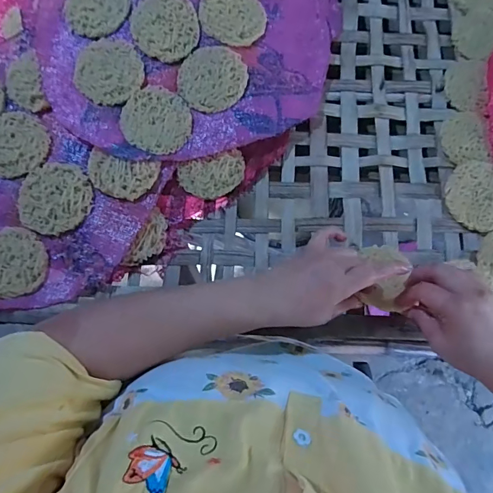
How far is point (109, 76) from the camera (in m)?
0.454
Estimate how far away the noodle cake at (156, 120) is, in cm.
45.9
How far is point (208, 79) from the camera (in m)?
0.458
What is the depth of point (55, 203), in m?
0.431
